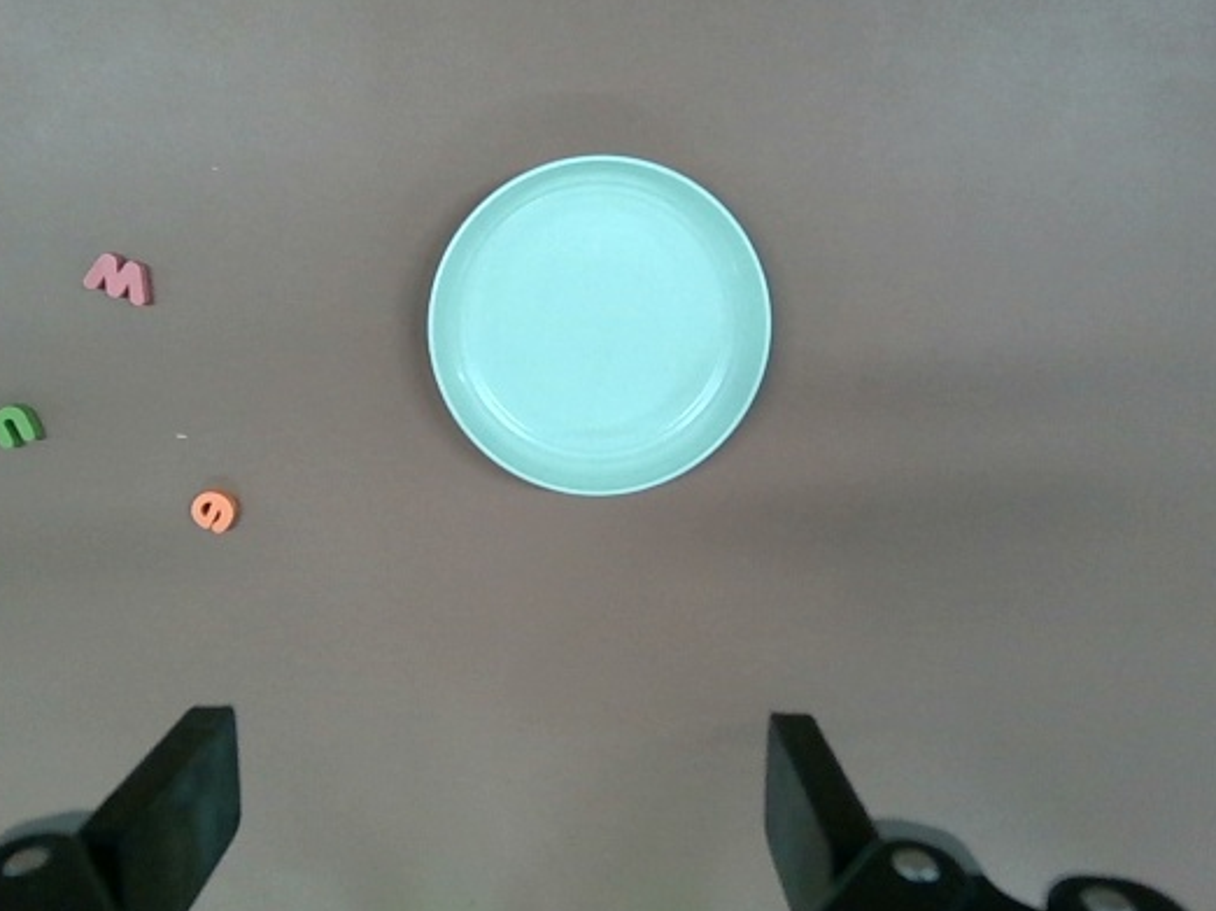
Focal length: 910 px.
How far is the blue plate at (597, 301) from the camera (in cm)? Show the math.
Actual size ≈ 19.7 cm
Edges: (429, 326), (769, 326)
Size in the image = 769 − 429 = 340 px
Depth = focal length × actual size ÷ size in the image = 910 × 19.7 ÷ 340 = 52.7 cm
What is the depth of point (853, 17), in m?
0.509
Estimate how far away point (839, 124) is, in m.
0.523
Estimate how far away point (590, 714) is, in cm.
60.8
